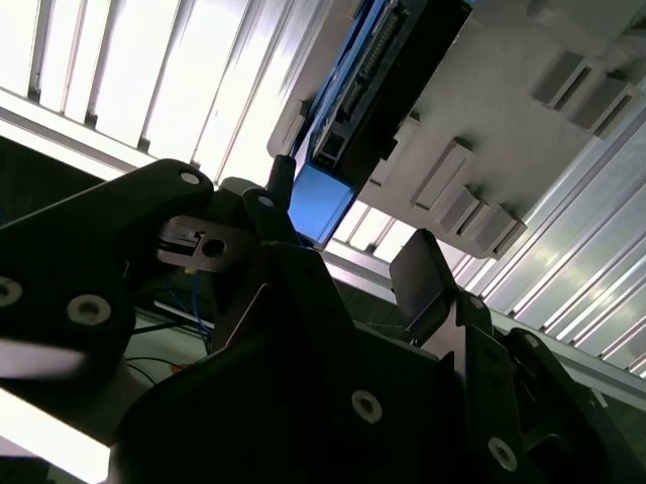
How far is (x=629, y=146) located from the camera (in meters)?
0.297

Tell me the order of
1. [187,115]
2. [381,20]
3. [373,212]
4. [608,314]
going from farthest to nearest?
[608,314], [373,212], [187,115], [381,20]

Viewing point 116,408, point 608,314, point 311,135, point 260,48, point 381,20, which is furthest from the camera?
point 608,314

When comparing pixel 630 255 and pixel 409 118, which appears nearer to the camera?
pixel 409 118

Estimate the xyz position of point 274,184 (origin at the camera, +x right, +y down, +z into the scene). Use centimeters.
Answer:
(-1.6, -1.8, 13.1)

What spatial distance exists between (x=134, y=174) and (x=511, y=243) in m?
0.285

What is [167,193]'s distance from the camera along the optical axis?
9.4 centimetres

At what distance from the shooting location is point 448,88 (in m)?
0.270

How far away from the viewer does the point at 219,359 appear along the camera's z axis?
0.229 feet

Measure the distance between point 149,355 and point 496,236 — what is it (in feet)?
4.322

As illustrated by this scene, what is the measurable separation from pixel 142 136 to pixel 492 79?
0.253m

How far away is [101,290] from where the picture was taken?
0.066 m

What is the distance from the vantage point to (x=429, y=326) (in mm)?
122

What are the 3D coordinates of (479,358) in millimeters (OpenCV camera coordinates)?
(36, 27, 90)

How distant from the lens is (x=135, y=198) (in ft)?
0.291

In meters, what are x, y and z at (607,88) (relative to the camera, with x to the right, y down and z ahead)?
(0.188, -0.101, 0.261)

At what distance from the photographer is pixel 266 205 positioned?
0.363 feet

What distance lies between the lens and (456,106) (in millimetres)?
276

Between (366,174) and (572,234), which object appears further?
(572,234)

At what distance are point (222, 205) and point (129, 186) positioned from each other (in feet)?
0.078

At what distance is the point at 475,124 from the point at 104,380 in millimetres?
282

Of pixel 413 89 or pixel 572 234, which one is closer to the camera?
pixel 413 89

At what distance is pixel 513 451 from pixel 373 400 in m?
0.028
